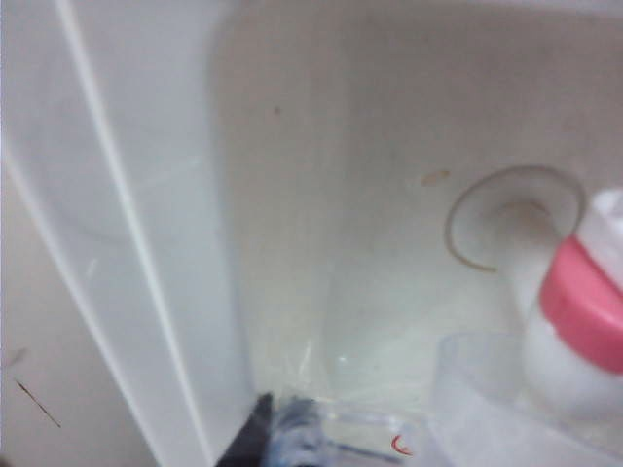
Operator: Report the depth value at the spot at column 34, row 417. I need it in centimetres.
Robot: 20.2 centimetres
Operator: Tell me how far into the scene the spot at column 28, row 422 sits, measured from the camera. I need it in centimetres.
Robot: 20.1 centimetres
